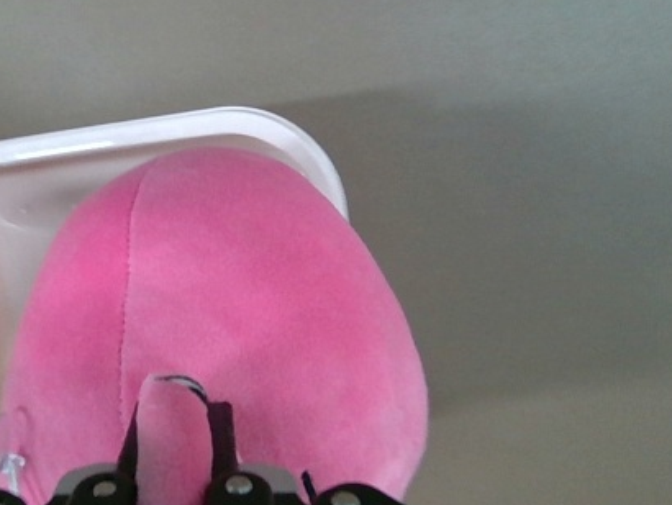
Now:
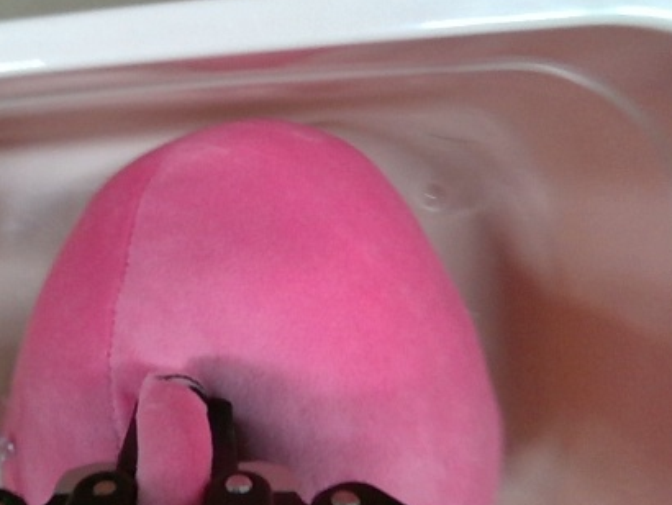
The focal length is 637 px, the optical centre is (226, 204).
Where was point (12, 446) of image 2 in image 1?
moved
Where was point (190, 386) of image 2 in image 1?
moved
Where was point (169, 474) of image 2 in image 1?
moved
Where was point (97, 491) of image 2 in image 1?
on the gripper
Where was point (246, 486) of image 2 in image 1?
on the gripper
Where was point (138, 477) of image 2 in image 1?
on the gripper
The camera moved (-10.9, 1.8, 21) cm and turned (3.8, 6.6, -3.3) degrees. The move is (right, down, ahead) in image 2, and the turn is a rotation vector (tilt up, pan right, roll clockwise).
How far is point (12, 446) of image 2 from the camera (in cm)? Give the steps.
Match in image 1: it moved, so can't triangulate
Depth ~ 17.4 cm
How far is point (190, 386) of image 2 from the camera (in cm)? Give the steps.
Match in image 1: it moved, so can't triangulate
Depth ~ 14.8 cm
